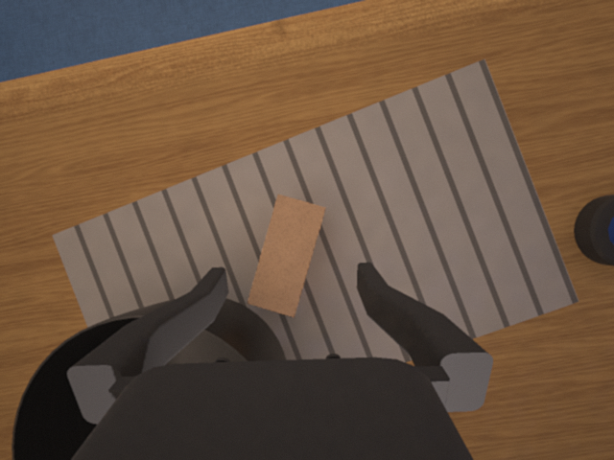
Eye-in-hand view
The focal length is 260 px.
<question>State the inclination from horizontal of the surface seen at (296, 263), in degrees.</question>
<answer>0 deg</answer>
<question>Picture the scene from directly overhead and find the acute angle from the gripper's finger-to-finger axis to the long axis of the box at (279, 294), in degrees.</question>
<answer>72 deg</answer>
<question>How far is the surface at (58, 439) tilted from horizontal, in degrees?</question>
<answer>84 deg</answer>
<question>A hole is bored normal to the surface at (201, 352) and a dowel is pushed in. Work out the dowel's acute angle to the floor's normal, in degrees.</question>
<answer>0 deg</answer>
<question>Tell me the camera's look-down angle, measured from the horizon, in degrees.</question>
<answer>87 deg</answer>
